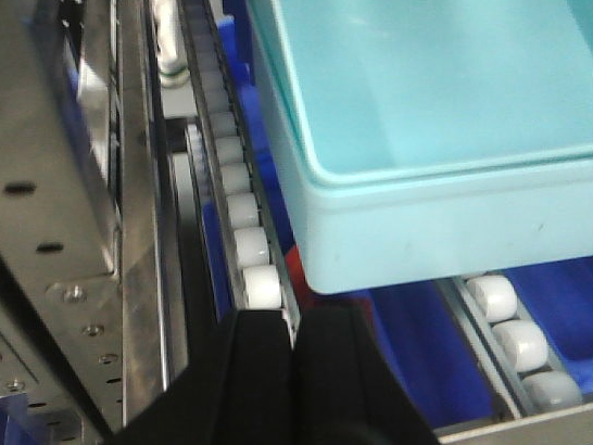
From the camera, how far is the white roller track near column 243, row 221 (inches)? Round it. Leave out the unit.
Answer: 16
Calculate the distance from the white roller track near column 243, row 221 to point column 518, row 17. (Unit: inches) Round it. Leave out the unit.
Answer: 11
camera to point column 125, row 317 distance pls
(Unit: inches) Round it. Leave out the unit.
Answer: 12
Roughly how far is point column 30, row 147 from point column 3, row 32 in the actual scene (inches)? Round it. Leave out the unit.
Answer: 2
Which one is less deep in the scene, point column 328, row 9 or point column 30, row 147?
Answer: point column 30, row 147
I'm checking: point column 518, row 17 further than 38 inches from the camera?
Answer: Nope
